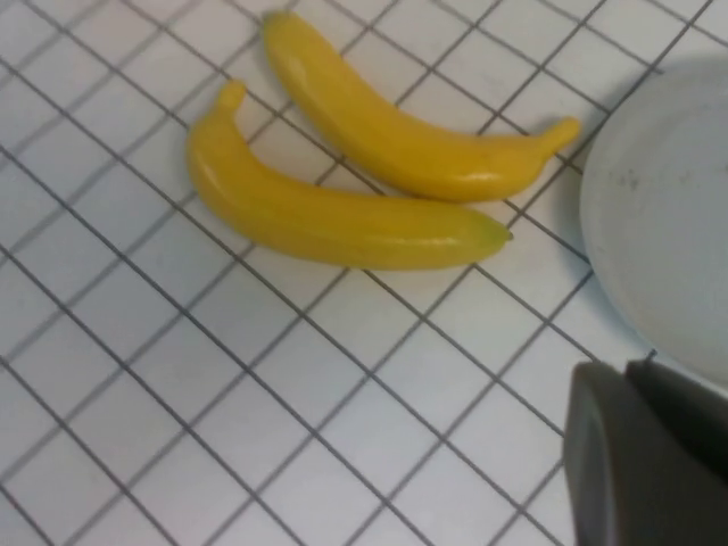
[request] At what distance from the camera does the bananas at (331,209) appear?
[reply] around 13.2 in
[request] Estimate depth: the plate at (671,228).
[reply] around 14.1 in
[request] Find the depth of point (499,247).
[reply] around 13.7 in
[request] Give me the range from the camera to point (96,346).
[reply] around 13.9 in
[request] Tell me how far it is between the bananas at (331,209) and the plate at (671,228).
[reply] around 6.9 in
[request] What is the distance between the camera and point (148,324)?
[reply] around 14.0 in
